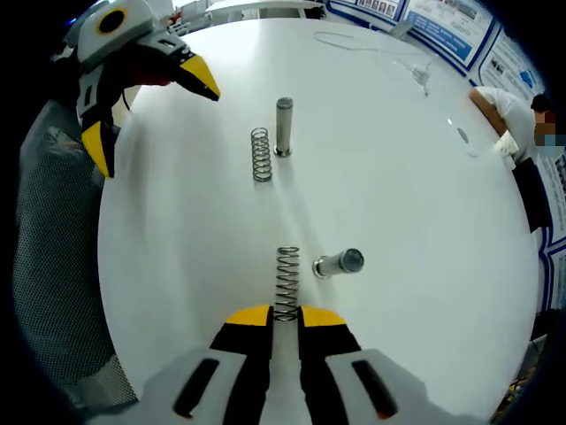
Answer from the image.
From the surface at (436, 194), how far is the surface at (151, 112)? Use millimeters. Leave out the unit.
387

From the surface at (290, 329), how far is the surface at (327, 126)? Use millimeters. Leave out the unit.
192

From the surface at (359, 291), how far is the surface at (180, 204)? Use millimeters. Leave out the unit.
163

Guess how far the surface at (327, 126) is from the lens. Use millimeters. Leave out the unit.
177

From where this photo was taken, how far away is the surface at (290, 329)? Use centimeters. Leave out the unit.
11.7

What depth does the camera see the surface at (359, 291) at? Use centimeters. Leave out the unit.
12.8

